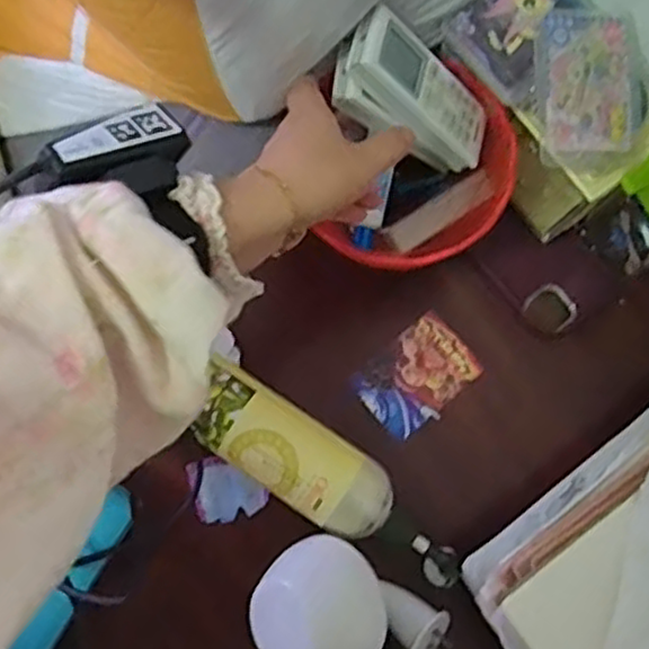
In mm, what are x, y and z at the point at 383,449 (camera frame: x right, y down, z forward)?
(45, 94, 576)

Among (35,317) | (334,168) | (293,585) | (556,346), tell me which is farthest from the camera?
(556,346)

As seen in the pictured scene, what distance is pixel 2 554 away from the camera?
0.806 feet

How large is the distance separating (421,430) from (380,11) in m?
0.30

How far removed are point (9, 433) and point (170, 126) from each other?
164 millimetres

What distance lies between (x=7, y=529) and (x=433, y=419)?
0.38 meters

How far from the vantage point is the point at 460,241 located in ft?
1.69

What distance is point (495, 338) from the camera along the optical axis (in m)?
0.61

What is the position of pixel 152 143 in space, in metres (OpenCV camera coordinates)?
(-0.080, -0.084, 0.350)

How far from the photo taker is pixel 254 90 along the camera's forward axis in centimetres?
47.5

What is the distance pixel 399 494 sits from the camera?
560 mm

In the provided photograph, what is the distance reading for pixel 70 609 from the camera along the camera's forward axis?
489 millimetres

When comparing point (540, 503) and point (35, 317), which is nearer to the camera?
point (35, 317)

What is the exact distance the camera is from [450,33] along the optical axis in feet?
1.69

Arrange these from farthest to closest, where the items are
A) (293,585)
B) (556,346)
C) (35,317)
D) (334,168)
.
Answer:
1. (556,346)
2. (293,585)
3. (334,168)
4. (35,317)

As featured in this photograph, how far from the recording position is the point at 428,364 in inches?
23.23

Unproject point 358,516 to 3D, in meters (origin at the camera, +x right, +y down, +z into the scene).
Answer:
(0.023, 0.131, 0.520)

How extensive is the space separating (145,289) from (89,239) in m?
0.03

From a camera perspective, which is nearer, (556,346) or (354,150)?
(354,150)

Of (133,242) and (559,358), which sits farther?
(559,358)

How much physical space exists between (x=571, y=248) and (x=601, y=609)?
27.9cm

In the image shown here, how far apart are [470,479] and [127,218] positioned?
1.210 ft

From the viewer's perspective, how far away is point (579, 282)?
61.0 cm
